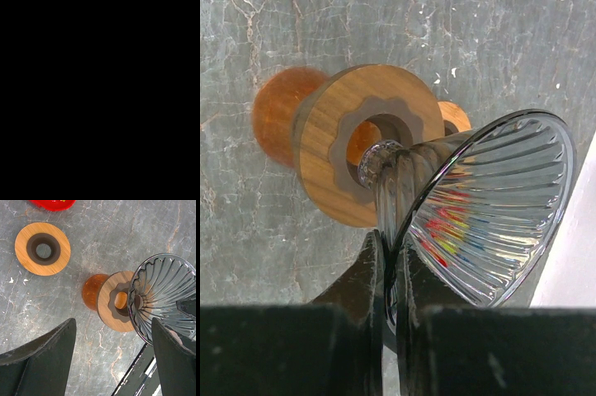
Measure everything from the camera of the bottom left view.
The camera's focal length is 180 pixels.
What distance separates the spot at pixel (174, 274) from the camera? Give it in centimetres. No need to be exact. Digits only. 22
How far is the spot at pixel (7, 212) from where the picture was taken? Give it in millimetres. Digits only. 345
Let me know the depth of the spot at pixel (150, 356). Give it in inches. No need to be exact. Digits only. 19
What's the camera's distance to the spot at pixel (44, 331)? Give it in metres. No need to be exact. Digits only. 0.39
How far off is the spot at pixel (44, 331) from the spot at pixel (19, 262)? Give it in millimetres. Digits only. 150
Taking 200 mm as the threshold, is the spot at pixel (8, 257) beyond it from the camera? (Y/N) Y
